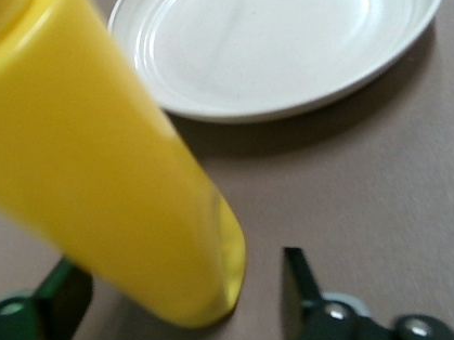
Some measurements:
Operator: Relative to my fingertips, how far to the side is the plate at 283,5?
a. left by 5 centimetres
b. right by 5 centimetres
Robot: b
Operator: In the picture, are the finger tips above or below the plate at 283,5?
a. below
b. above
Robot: a
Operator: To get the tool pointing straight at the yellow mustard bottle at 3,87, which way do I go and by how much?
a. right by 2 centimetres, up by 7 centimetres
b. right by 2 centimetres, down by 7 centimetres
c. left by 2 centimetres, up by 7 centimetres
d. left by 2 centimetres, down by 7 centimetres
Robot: c
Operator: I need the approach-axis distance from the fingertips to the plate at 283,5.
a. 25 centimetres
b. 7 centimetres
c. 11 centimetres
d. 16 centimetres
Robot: c
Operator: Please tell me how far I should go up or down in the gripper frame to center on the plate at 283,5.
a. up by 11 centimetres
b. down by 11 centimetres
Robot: a
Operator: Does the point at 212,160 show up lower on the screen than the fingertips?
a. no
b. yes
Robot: a
